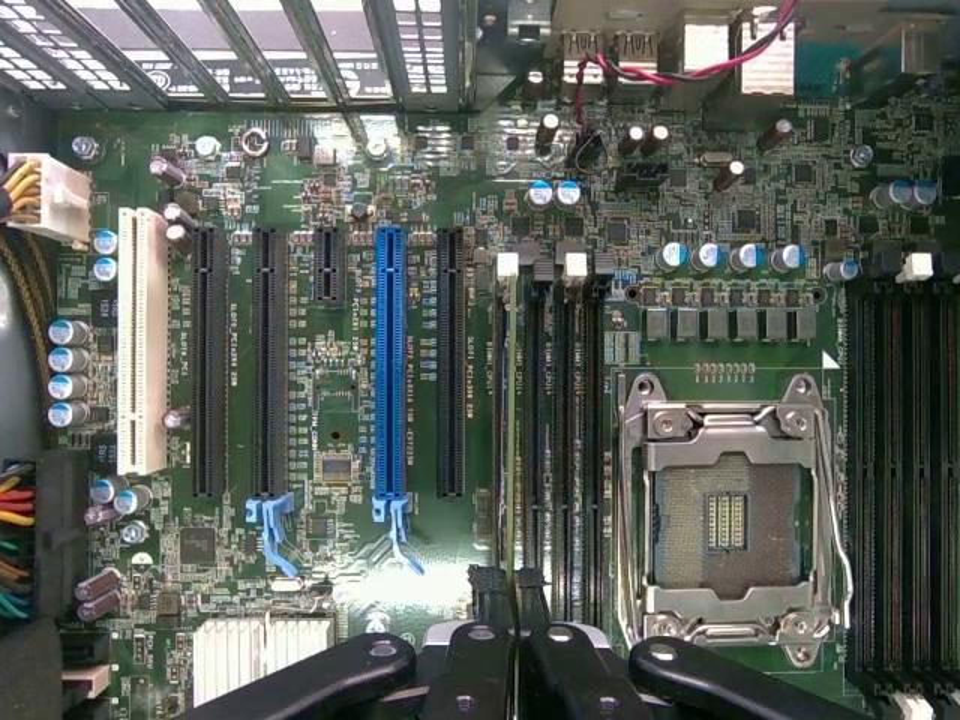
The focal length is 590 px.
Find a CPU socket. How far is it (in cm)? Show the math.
Position in the image: (728, 513)
Opposite edges: (733, 402), (733, 644)
Size in the image = 644 − 402 = 242 px
Real size ≈ 8.3 cm
Distance from the camera = focal length × real size ÷ size in the image = 590 × 8.3 ÷ 242 = 20.2 cm
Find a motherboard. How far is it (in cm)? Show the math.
Position in the image: (405, 353)
Opposite edges: (60, 413), (848, 400)
Size in the image = √((848 − 60)² + (413 − 400)²) = 788 px
Real size ≈ 27.0 cm
Distance from the camera = focal length × real size ÷ size in the image = 590 × 27.0 ÷ 788 = 20.2 cm
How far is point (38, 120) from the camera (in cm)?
19.7
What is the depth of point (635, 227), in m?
0.207
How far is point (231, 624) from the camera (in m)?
0.196
